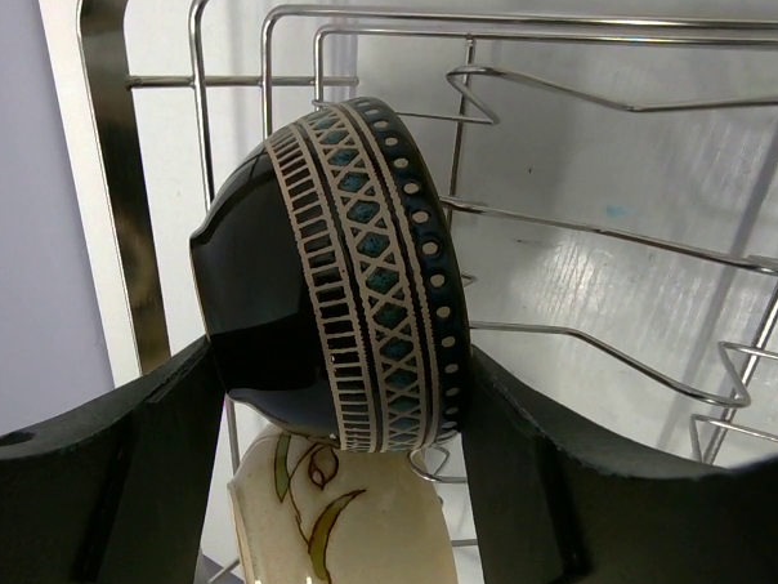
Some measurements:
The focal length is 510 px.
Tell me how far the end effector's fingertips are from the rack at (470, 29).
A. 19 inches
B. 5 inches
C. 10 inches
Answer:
B. 5 inches
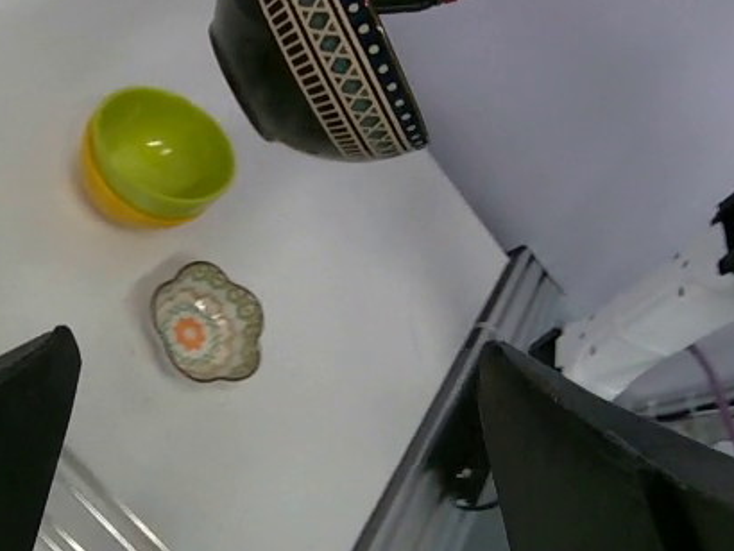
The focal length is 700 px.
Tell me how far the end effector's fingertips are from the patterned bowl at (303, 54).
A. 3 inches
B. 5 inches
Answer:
B. 5 inches
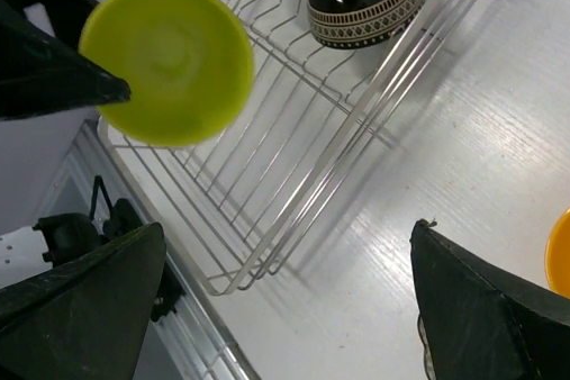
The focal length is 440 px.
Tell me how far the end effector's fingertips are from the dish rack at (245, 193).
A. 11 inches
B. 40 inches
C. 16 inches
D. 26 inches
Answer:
C. 16 inches
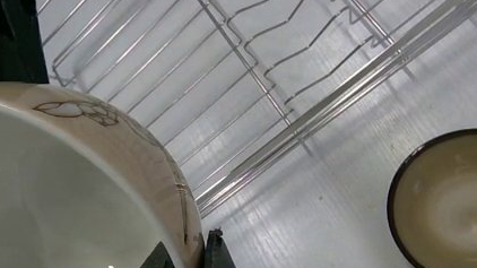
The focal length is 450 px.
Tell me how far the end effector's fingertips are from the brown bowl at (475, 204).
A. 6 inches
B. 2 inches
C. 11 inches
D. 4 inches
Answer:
C. 11 inches
